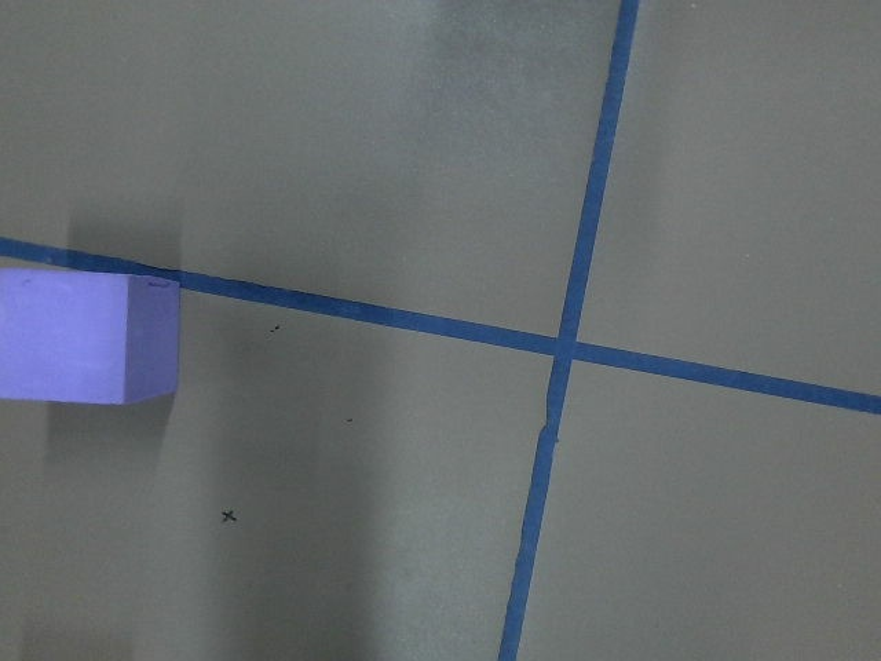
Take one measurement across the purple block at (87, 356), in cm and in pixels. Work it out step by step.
True span ≈ 5.9 cm
Endpoints: (86, 402), (90, 273)
Apparent span = sqrt((90 - 86)^2 + (402 - 273)^2) = 129 px
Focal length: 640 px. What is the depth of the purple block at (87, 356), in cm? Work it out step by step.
Depth = focal length * true span / apparent span = 640 * 5.9 / 129 = 29.3 cm
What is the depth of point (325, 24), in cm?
35.1
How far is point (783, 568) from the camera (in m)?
0.36
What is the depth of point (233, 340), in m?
0.35
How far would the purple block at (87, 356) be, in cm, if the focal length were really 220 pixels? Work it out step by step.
Depth = focal length * true span / apparent span = 220 * 5.9 / 129 = 10.1 cm
